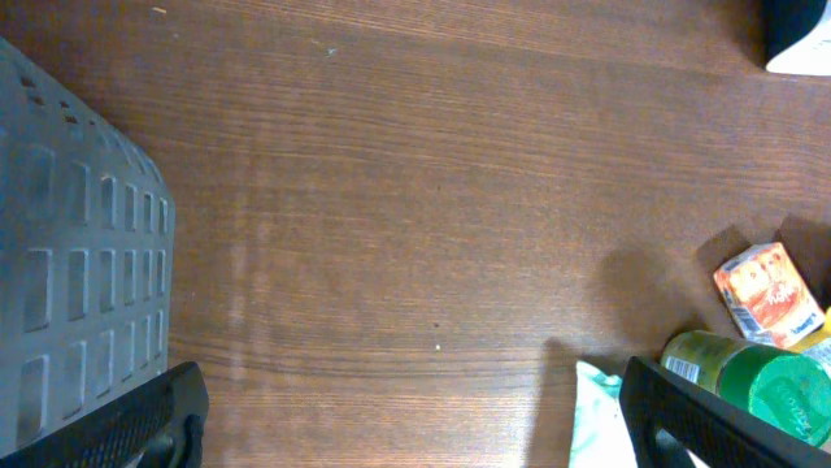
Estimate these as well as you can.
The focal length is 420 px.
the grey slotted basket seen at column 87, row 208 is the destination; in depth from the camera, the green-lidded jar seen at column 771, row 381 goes closer
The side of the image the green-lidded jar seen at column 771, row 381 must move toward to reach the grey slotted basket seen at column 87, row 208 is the left.
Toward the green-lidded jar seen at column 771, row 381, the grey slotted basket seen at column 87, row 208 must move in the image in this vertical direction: down.
